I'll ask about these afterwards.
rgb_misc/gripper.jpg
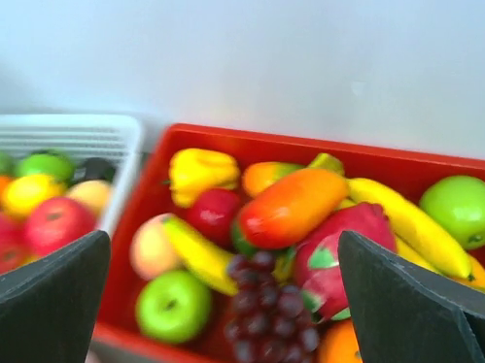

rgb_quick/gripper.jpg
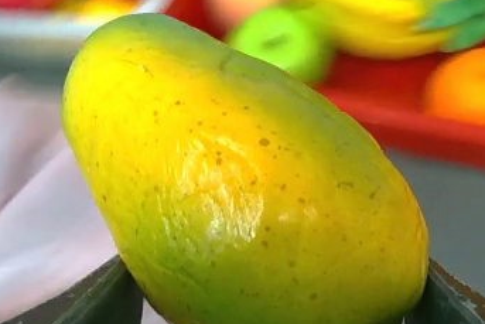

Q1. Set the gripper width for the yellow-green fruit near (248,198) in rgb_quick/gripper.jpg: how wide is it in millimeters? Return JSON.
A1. {"value_mm": 58}

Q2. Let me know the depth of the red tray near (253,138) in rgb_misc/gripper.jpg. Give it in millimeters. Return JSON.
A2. {"value_mm": 490}

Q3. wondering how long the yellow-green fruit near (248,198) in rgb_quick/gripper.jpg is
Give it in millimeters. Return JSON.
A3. {"value_mm": 88}

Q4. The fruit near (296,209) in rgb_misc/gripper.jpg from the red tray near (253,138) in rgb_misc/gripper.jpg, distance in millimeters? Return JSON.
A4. {"value_mm": 172}

